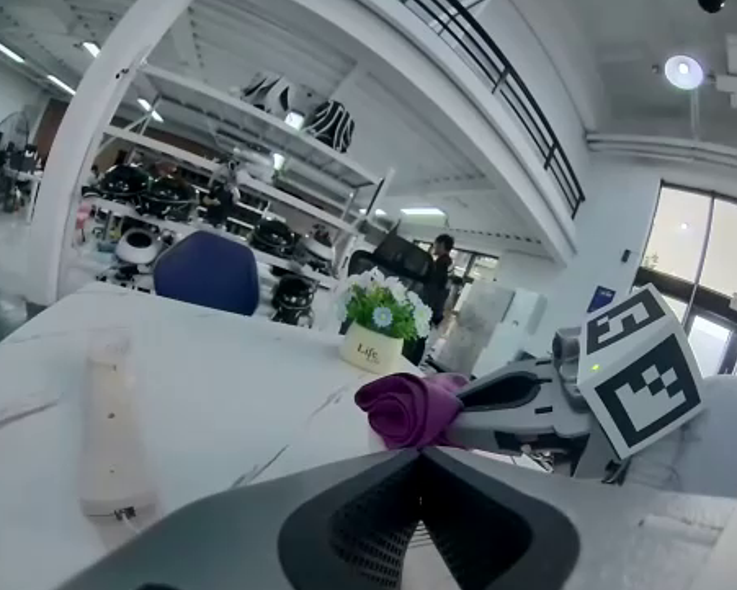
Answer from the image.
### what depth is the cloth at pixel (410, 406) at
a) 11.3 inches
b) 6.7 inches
b) 6.7 inches

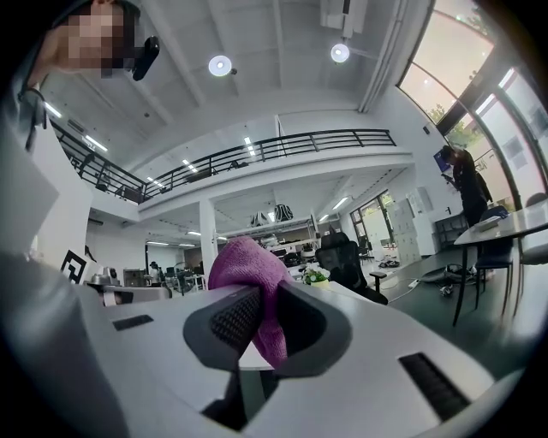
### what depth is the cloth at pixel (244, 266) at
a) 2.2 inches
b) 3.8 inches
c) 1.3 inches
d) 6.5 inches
b) 3.8 inches

